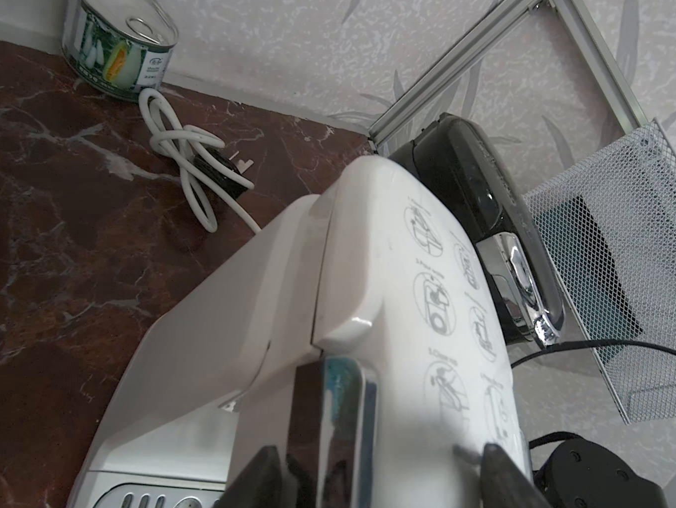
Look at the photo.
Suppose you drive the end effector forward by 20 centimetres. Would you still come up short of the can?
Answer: yes
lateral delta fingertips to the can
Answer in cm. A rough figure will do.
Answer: 21 centimetres left
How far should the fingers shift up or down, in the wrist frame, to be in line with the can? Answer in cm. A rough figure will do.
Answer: 12 centimetres up
